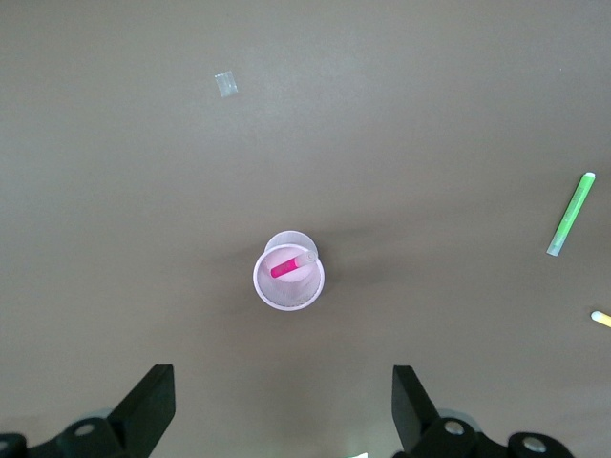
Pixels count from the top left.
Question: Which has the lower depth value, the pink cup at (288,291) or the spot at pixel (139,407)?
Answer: The spot at pixel (139,407) is closest.

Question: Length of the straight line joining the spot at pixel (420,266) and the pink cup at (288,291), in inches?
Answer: Best guess: 8.2 inches.

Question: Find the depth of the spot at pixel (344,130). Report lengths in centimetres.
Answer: Its depth is about 52.5 centimetres.

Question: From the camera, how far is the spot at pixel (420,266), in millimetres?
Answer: Depth: 572 millimetres.

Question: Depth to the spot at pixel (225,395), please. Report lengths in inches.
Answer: The depth is 24.3 inches.

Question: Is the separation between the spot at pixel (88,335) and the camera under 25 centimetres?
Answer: No.

